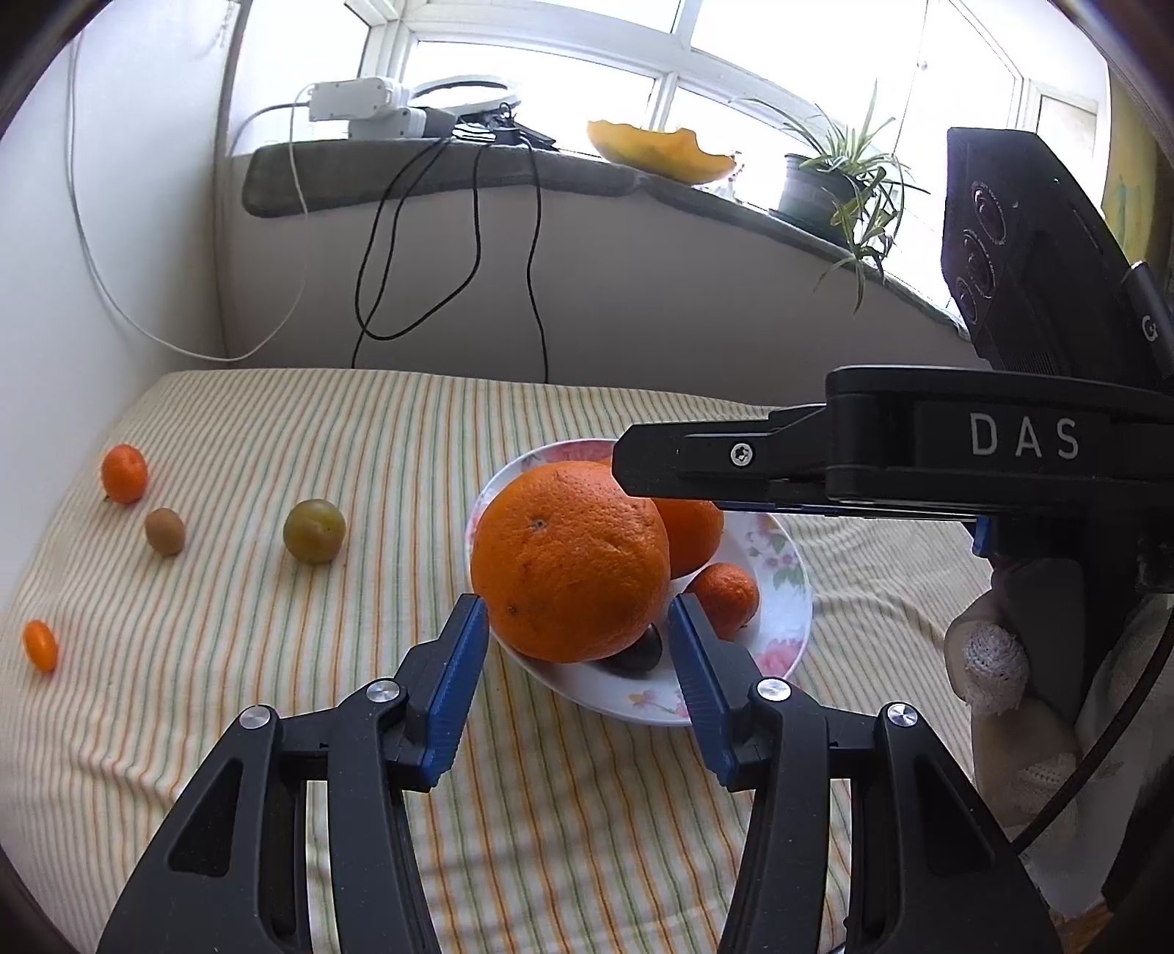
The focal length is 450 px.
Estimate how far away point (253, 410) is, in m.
0.269
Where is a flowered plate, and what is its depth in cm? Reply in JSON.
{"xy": [756, 541], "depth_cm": 24.6}
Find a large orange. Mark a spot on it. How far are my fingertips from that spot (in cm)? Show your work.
Where the fingertips would meet: pixel (577, 605), depth ~ 13.1 cm
Large orange: pixel (569, 571), depth ~ 13.5 cm
Forward = object depth - fingertip depth = 13.5 - 13.1 = 0.4 cm
Right of the fingertips ~ -0.3 cm
Down from the fingertips ~ -1.0 cm
Total distance = sqrt(forward**2 + right**2 + down**2) = sqrt(0.4**2 + (-0.3)**2 + (-1.0)**2) = 1.1 cm
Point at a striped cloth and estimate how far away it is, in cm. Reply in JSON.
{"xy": [572, 829], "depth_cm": 13.3}
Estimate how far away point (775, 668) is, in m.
0.176
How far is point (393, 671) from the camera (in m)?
0.168
